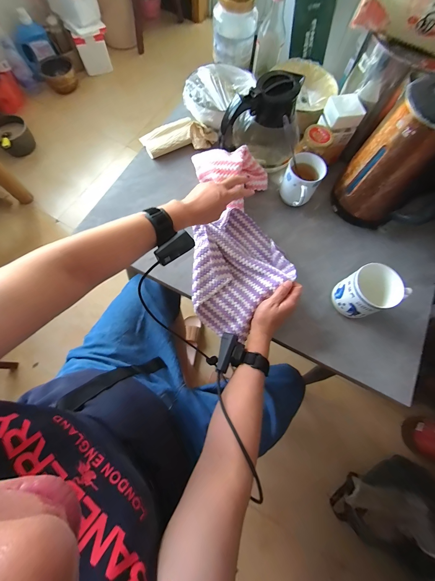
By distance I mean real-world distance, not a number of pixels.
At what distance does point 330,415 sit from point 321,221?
3.109 ft

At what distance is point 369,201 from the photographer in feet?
1.658

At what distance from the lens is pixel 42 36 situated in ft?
4.357

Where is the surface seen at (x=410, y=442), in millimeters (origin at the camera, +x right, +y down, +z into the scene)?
(738, 580, 910)

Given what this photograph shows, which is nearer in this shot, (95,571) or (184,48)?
(95,571)

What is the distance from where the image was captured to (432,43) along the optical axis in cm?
42.2

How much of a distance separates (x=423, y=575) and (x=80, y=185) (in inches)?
80.16

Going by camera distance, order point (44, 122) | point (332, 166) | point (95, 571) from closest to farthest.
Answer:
point (95, 571) < point (332, 166) < point (44, 122)

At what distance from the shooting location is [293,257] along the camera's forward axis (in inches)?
21.50

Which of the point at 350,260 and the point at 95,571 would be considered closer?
the point at 95,571

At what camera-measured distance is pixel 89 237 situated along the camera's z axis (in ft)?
1.084

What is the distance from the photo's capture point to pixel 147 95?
1454 mm

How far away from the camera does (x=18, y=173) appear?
1253 millimetres

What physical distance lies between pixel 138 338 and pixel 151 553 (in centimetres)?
39.6

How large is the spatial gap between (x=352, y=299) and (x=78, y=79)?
1.974 metres

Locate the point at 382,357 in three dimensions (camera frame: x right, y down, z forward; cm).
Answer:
(33.1, 13.5, 47.8)

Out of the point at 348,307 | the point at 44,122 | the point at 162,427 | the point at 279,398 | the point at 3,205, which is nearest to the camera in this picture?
the point at 162,427

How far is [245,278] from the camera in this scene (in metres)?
0.499

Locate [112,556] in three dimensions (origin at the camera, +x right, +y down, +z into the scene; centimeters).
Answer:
(-8.6, 21.6, 19.4)

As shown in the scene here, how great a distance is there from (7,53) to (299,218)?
1.868 metres

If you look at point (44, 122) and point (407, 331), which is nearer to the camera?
point (407, 331)

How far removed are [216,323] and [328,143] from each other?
0.458 meters

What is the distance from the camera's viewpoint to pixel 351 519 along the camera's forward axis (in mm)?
784
